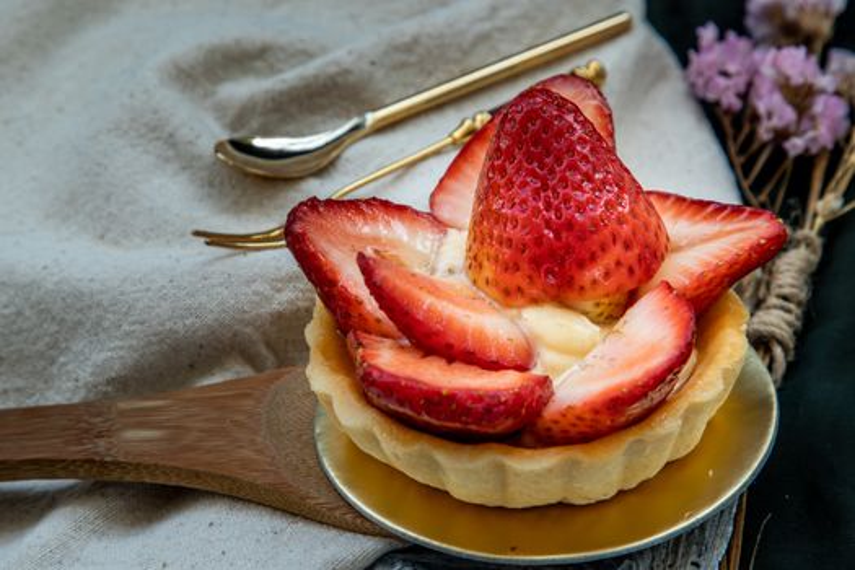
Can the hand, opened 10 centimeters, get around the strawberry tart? yes
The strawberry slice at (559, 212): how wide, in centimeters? 3.1 centimeters
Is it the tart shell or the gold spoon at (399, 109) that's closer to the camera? the tart shell
